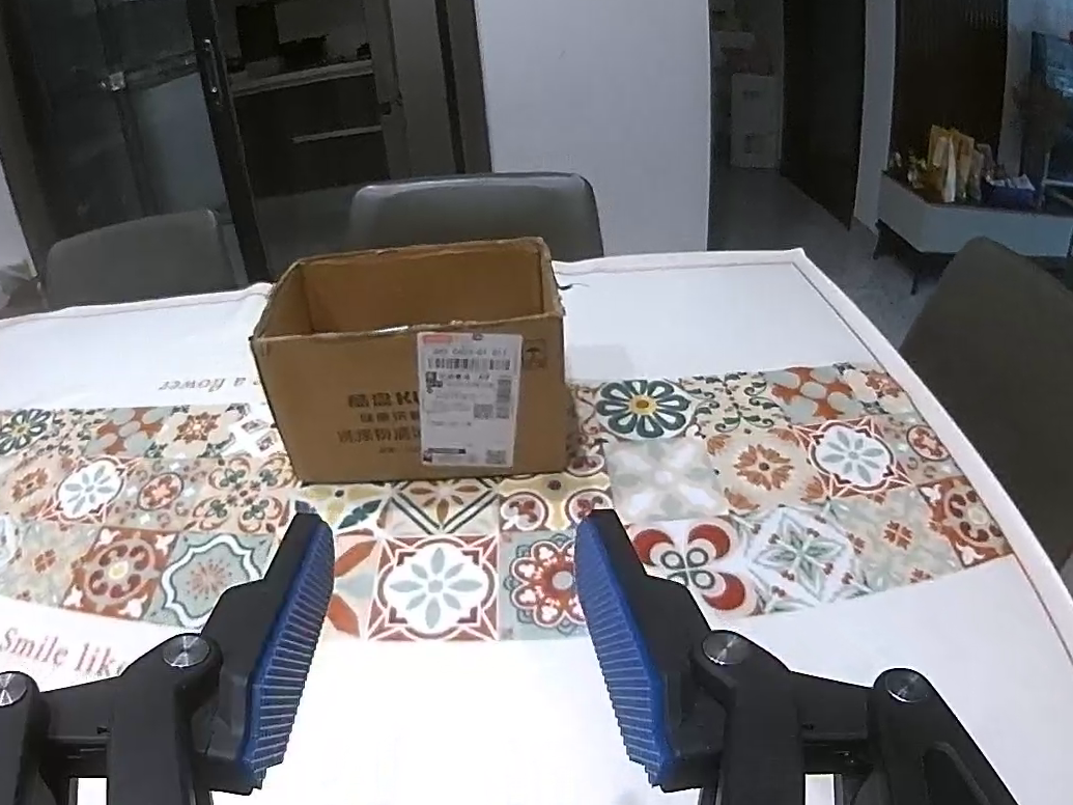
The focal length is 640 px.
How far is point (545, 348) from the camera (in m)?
0.45
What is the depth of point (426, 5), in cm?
150.3
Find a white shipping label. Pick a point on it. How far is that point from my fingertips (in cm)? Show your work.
Where the fingertips would meet: pixel (457, 535), depth ~ 12.9 cm
White shipping label: pixel (469, 371), depth ~ 46.3 cm
Forward = object depth - fingertip depth = 46.3 - 12.9 = 33.4 cm
Right of the fingertips ~ 1.1 cm
Down from the fingertips ~ -2.7 cm
Straight-line distance = sqrt(forward**2 + right**2 + down**2) = sqrt(33.4**2 + 1.1**2 + (-2.7)**2) = 33.5 cm
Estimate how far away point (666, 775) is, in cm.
6.7
